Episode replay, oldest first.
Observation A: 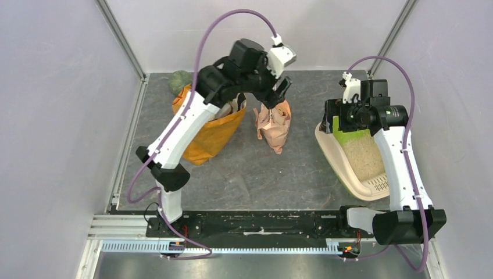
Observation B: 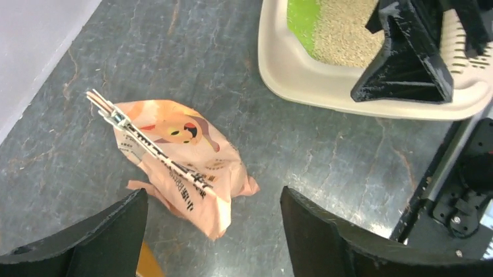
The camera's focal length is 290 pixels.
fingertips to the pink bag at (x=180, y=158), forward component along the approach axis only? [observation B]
It's 169 mm.
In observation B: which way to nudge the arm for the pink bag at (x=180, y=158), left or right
Left.
